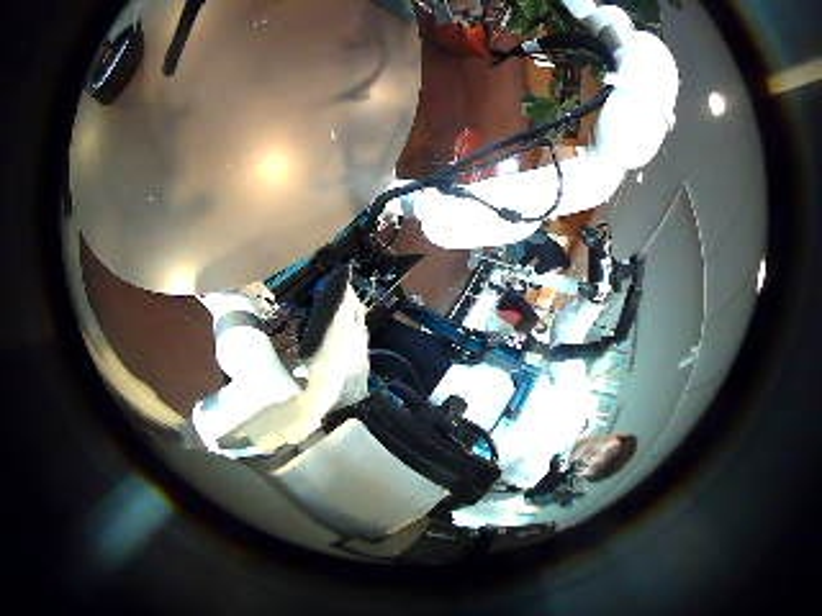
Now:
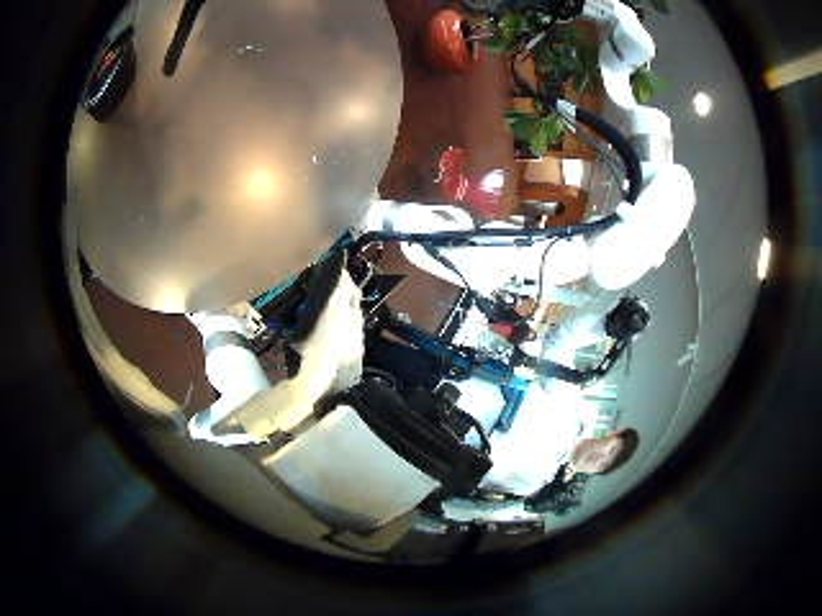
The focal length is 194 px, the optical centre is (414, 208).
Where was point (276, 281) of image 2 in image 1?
[291, 260]
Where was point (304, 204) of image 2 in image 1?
[320, 181]
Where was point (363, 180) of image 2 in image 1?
[382, 157]
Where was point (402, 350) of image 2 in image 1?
[414, 333]
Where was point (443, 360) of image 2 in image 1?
[454, 344]
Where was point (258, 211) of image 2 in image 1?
[272, 189]
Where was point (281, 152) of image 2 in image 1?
[296, 128]
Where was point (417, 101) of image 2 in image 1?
[433, 82]
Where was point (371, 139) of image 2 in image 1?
[390, 115]
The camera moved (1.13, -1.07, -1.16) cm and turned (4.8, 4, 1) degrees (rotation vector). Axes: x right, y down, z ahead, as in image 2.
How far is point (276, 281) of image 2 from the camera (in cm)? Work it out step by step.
Same point in image 1: (291, 260)
Lens distortion: too large to triangulate
Estimated depth ~ 31.1 cm
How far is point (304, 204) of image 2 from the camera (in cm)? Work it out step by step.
Same point in image 1: (320, 181)
Lens distortion: too large to triangulate
Estimated depth ~ 34.7 cm
